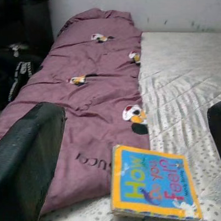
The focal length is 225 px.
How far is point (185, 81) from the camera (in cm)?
88.4
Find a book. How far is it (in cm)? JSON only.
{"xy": [155, 183], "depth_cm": 46.4}
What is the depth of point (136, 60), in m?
1.012
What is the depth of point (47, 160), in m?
0.081
